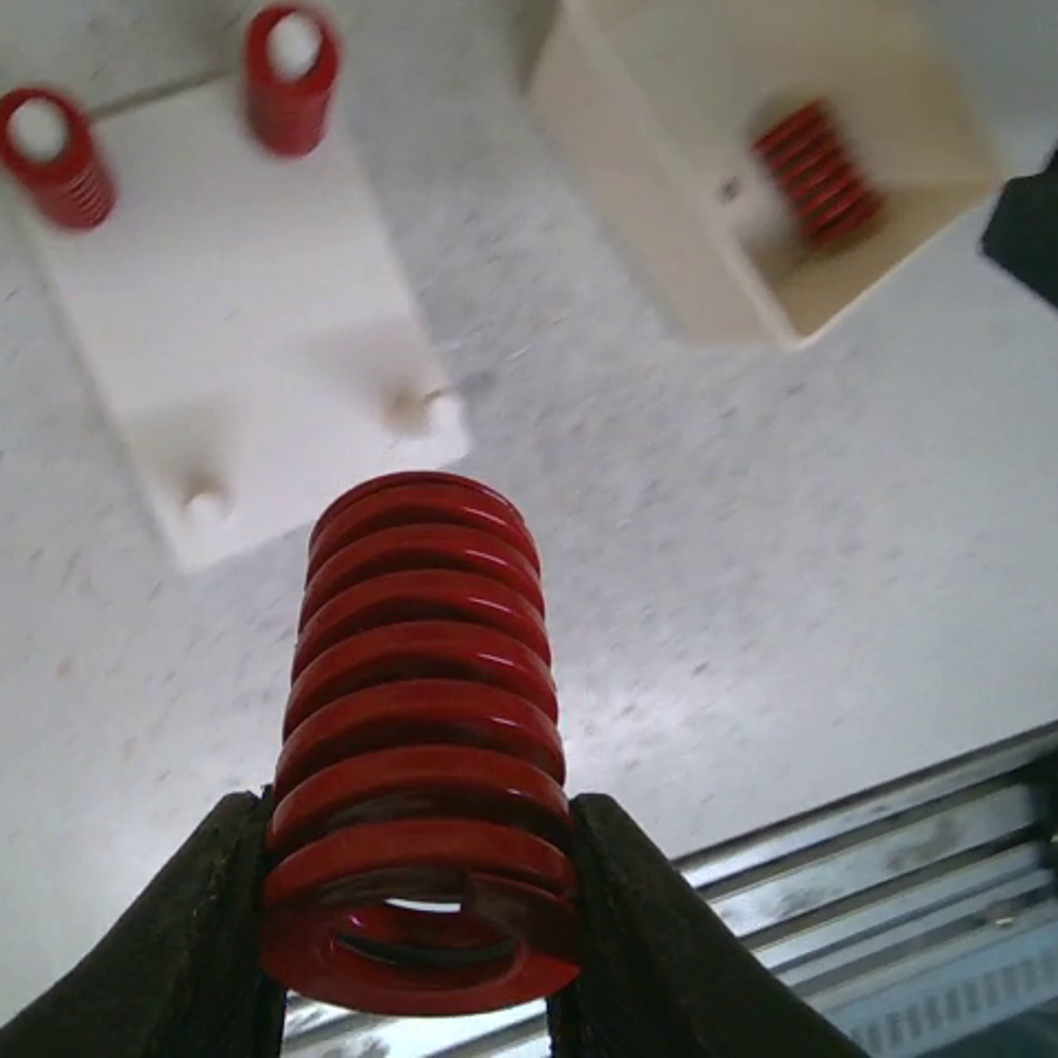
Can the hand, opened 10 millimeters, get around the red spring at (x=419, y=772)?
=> no
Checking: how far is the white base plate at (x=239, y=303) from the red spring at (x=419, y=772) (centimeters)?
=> ~26.7 centimeters
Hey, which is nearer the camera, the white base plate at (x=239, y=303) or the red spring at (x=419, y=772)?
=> the red spring
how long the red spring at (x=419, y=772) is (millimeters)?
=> ~59 millimeters
